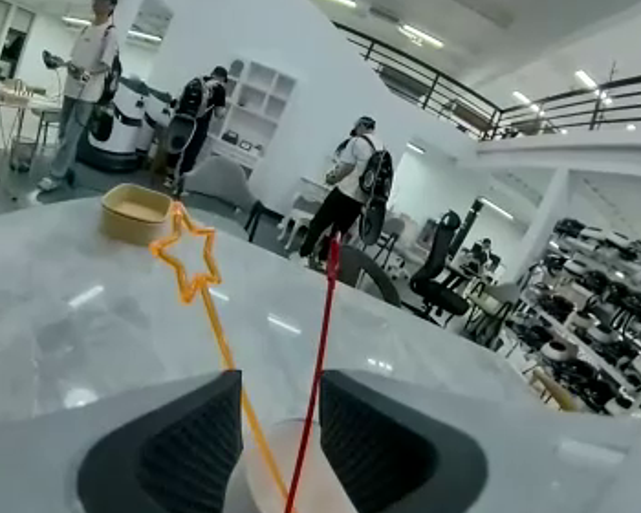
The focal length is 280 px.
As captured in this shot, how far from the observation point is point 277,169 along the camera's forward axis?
3.495 metres

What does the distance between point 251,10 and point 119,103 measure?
2.215 meters

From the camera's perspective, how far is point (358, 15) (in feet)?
13.250

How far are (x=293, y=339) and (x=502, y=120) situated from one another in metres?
5.829

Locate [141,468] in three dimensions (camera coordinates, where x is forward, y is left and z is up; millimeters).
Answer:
(41, 34, -43)

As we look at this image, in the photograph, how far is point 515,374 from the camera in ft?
2.233

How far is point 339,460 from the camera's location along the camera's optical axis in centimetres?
8.7

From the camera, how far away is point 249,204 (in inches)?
66.08

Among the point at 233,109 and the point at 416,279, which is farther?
the point at 233,109

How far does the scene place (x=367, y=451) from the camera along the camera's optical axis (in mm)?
76

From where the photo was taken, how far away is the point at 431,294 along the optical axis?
253.1 cm

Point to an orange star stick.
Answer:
[215, 323]

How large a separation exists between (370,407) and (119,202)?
1.930ft

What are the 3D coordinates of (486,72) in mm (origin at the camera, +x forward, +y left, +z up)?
(4093, -3103, 3239)

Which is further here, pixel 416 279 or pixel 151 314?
pixel 416 279

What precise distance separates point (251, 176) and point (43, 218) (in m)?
3.362

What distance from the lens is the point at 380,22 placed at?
13.338 ft

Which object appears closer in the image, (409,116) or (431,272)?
(431,272)
